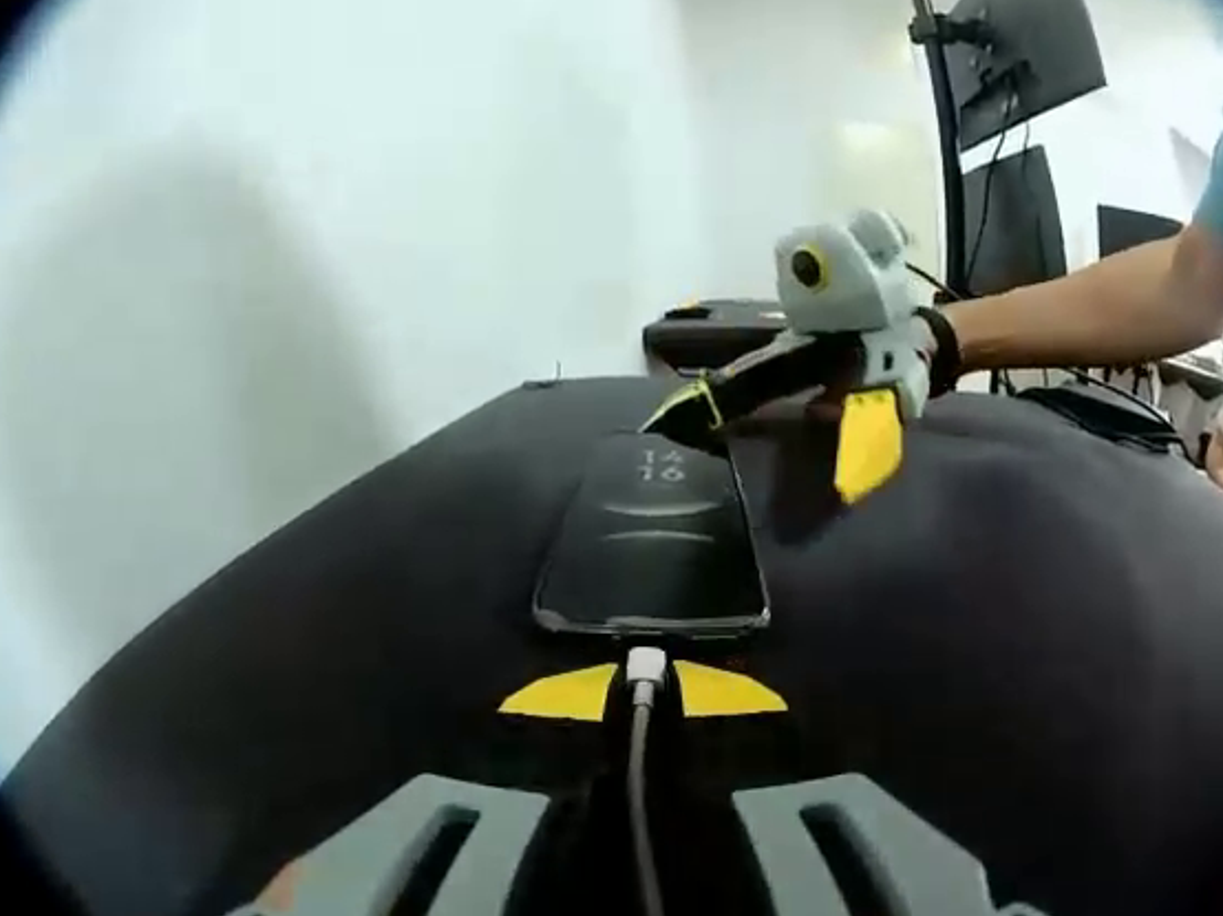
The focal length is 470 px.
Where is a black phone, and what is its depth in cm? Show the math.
Pixel: (654, 537)
Edges: (555, 535), (751, 535)
Size in pixels = 751 - 555 = 196 px
Physical size ~ 7.7 cm
Depth = focal length * physical size / size in pixels = 470 * 7.7 / 196 = 18.5 cm
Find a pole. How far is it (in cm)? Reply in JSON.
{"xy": [948, 133], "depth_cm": 48.4}
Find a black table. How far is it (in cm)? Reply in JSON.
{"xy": [277, 658], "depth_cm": 11.6}
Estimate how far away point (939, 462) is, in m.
0.24
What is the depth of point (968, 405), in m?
0.35
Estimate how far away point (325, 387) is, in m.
0.24
